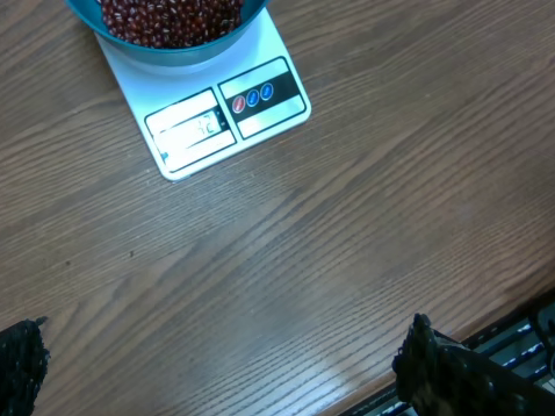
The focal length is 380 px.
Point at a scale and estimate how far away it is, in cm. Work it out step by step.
Location: (211, 106)
Edges: (131, 111), (282, 40)
Size in the image = sqrt((282 - 131)**2 + (111 - 40)**2) = 167 px
Real size ~ 15.3 cm
Distance from the camera = focal length * real size / size in the image = 380 * 15.3 / 167 = 34.8 cm
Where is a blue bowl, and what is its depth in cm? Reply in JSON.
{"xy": [188, 56], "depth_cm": 28.0}
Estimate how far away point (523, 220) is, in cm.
37.2
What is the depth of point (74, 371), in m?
0.335
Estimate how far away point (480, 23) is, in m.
0.384
